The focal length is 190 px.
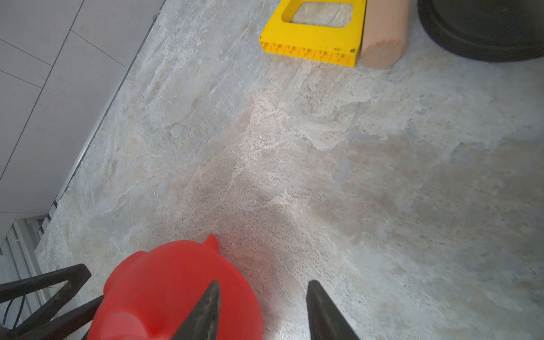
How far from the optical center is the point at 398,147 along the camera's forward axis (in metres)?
0.157

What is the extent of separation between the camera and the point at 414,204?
0.149 meters

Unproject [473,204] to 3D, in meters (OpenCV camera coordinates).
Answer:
(0.150, 0.016, 0.136)

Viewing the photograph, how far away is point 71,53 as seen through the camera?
321 millimetres

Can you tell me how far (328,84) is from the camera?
185mm

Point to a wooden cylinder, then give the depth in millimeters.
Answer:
[382,35], 144 millimeters

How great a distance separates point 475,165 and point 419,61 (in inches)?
3.44

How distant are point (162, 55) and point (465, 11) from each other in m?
0.335

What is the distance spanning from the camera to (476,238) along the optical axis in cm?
13.3

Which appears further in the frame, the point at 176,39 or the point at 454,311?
the point at 176,39

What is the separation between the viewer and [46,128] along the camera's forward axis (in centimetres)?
34.7

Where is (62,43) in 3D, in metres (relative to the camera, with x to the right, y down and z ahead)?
(-0.322, -0.206, 0.307)

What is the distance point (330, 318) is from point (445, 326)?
13.2 cm

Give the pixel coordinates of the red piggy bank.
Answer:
(176,288)

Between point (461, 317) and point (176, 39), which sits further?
point (176, 39)

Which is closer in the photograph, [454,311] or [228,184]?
[454,311]

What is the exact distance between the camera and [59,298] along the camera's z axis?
7.71 inches

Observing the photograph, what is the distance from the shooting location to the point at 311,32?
18.0 centimetres

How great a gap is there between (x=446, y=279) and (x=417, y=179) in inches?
2.71
